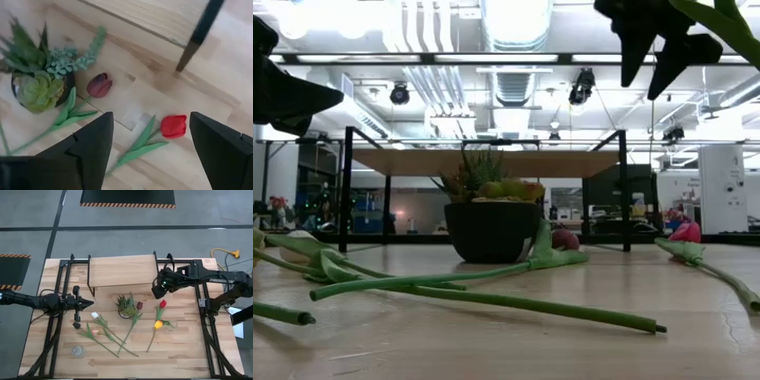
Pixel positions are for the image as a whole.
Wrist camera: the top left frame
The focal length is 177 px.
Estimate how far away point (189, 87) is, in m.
0.312
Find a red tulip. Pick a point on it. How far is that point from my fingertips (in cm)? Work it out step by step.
Where the fingertips would meet: pixel (156, 121), depth ≈ 10.9 cm
Red tulip: pixel (173, 125), depth ≈ 30.2 cm
Ahead = object depth − fingertip depth = 30.2 − 10.9 = 19.3 cm
Right of the fingertips ≈ 4.8 cm
Down from the fingertips ≈ 4.0 cm
Total distance = √(ahead² + right² + down²) = √(19.3² + 4.8² + 4.0²) = 20.3 cm
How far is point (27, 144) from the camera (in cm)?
34.8
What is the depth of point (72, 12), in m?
0.340
